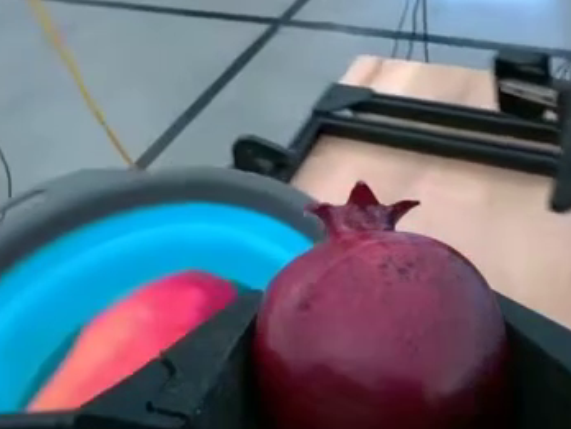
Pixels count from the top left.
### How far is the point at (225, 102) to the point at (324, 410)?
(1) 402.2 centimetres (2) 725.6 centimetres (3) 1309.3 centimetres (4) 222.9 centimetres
(4) 222.9 centimetres

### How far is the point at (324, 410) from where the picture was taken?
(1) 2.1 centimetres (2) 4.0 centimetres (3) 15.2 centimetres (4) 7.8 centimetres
(4) 7.8 centimetres

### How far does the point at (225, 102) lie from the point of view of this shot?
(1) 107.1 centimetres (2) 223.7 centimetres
(2) 223.7 centimetres

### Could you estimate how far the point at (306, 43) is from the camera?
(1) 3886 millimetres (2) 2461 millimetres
(2) 2461 millimetres

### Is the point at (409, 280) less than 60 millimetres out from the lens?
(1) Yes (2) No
(2) No

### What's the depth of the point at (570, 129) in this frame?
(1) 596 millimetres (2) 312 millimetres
(2) 312 millimetres

